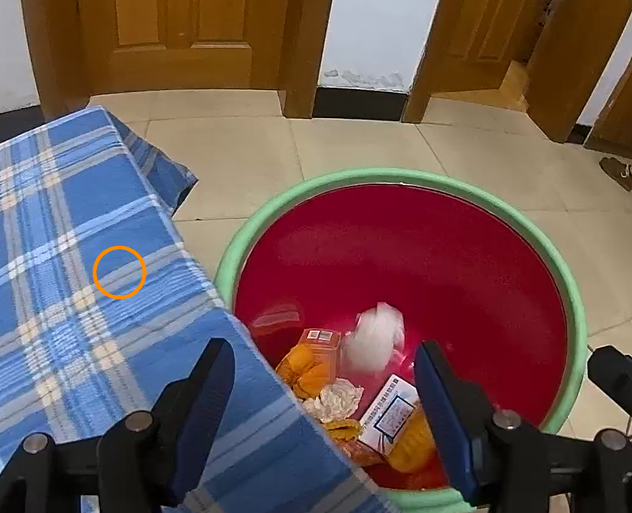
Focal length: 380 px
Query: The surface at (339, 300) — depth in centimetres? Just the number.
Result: 41
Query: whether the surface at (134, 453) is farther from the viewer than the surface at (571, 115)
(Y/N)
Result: N
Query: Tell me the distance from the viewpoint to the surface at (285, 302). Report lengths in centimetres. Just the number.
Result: 35
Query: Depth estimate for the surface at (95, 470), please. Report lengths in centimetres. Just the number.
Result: 6
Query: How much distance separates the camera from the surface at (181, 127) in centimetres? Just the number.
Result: 118
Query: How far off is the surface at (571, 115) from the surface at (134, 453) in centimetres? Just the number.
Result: 205
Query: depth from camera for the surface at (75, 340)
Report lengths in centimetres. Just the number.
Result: 16
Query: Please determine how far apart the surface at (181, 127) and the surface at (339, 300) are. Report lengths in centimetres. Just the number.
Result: 103
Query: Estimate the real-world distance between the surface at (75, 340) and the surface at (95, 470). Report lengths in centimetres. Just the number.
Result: 12
